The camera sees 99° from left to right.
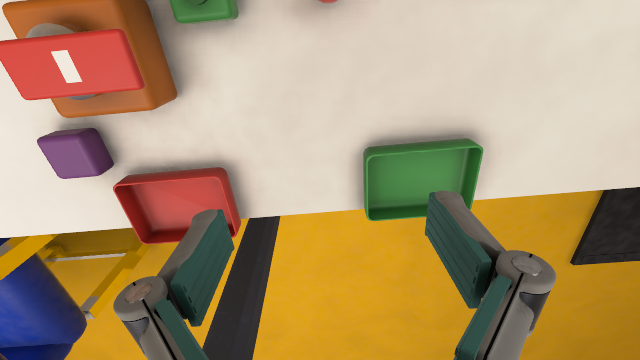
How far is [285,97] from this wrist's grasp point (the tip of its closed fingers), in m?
0.226

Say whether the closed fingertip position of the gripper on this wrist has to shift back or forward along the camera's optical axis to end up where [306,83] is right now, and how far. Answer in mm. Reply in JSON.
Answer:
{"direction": "forward", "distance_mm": 181}

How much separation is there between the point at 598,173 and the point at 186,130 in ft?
1.808

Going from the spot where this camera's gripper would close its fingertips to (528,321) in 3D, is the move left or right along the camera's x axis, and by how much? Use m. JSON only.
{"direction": "right", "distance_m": 0.057}

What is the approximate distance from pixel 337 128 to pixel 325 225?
1067 mm

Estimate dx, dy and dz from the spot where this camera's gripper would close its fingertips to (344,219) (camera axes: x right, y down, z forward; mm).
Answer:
(117, 175, 1217)

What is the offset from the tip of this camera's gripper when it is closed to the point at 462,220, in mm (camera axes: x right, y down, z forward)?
(52, -4, -29)

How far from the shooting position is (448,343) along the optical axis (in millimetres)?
1861

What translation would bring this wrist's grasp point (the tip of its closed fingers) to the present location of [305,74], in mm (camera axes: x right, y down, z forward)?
(-20, -139, 177)

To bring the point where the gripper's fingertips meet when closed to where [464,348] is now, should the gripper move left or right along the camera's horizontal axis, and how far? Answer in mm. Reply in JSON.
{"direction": "right", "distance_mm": 31}

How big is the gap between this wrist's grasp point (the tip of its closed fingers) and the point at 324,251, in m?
1.365

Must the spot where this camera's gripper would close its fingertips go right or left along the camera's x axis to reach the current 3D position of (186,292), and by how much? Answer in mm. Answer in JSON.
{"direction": "left", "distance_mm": 50}

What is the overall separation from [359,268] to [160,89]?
1.415 m

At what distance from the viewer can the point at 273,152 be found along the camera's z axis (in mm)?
357

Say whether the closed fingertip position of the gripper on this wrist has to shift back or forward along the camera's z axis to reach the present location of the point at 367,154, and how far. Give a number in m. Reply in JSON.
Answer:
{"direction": "forward", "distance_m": 0.200}

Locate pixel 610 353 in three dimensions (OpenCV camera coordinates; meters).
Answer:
(2.047, 1.222, 1.936)

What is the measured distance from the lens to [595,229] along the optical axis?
1.361 m

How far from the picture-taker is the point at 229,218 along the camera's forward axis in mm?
403

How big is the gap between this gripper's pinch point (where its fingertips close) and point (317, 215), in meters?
1.214

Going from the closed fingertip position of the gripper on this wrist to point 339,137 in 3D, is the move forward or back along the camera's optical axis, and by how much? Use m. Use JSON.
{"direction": "forward", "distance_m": 0.213}
